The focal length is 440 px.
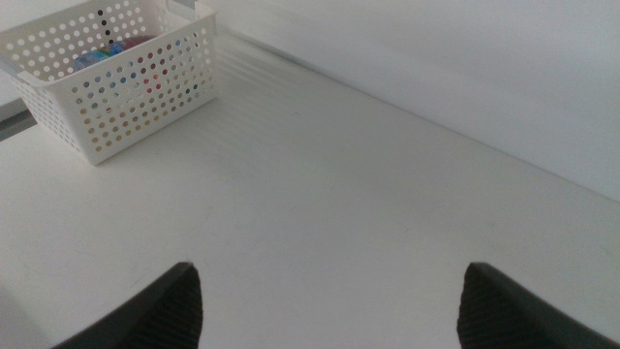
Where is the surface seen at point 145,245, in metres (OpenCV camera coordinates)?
(-0.191, 0.083, 0.511)

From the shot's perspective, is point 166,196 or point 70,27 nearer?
point 166,196

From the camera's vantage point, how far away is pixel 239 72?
30.60 inches

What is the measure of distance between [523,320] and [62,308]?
48.4cm

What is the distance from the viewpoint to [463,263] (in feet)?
1.622

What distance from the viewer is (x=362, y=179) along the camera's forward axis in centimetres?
58.8

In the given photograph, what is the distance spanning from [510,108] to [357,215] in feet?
0.855

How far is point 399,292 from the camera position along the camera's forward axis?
1.538ft

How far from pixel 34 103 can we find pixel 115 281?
0.269 m

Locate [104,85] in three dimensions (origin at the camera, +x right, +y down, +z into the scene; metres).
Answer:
(-0.252, -0.108, 0.540)

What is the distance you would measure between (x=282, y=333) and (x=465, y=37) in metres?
0.439

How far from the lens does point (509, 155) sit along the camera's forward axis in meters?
0.625

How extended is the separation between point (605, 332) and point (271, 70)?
1.992ft

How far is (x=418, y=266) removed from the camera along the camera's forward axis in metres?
0.492

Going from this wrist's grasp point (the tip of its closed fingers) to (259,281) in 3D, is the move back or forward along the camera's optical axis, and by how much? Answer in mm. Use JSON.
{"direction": "forward", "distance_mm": 359}

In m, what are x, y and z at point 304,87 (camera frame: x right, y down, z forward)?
(-0.009, -0.146, 0.745)

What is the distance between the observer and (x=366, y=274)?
48.4 cm

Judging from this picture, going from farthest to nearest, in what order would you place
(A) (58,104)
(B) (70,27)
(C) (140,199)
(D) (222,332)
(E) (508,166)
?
(B) (70,27) > (E) (508,166) > (C) (140,199) > (A) (58,104) > (D) (222,332)

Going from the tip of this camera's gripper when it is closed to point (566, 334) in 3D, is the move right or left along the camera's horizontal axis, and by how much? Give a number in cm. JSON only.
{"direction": "right", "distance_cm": 4.0}

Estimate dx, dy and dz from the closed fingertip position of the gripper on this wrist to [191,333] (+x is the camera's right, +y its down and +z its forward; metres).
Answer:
(-0.036, 0.008, -0.010)

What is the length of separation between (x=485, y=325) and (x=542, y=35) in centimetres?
52.2

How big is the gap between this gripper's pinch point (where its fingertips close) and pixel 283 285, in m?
0.369

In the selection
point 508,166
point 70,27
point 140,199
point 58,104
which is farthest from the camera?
point 70,27

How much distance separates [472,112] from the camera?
2.097ft

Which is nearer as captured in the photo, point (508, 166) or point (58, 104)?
point (58, 104)

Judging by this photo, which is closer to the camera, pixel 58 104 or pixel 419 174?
pixel 58 104

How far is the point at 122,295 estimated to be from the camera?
0.465 metres
